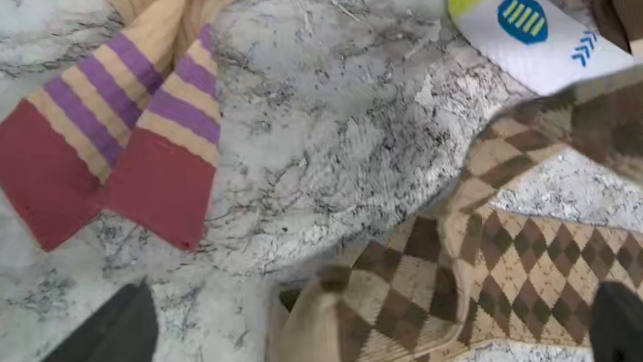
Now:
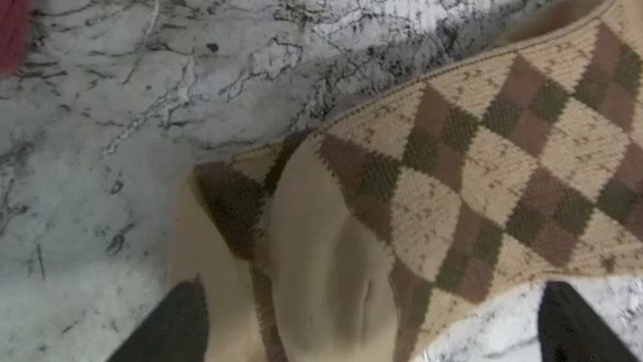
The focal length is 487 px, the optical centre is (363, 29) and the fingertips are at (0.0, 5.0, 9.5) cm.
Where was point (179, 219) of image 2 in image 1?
[270, 325]
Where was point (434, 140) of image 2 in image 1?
[374, 260]
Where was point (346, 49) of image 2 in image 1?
[350, 225]
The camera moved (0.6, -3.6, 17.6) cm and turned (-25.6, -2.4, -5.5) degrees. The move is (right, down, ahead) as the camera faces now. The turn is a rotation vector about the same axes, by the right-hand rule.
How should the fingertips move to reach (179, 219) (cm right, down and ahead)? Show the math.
Match in image 1: (270, 325)
Lens distortion: small, but non-square pixels can throw off triangulation
Depth ≈ 14.4 cm
Right of the camera ≈ -5.5 cm
Down from the camera ≈ 5.2 cm
From the fingertips = (right, down, depth) − fingertips = (-5.5, 5.2, 14.4) − (0.0, 5.0, 9.5) = (-5.5, 0.2, 4.9) cm
If I closed now, would that point be between the fingertips? no
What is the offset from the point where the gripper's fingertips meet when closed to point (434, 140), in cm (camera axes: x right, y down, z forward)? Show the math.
Match in image 1: (374, 260)
Lens distortion: small, but non-square pixels can throw off triangulation
Depth ≈ 15.5 cm
Right of the camera ≈ 2.2 cm
Down from the camera ≈ 3.3 cm
From the fingertips = (right, down, depth) − fingertips = (2.2, 3.3, 15.5) − (0.0, 5.0, 9.5) = (2.2, -1.7, 6.0) cm
If I closed now, would that point be between the fingertips? no
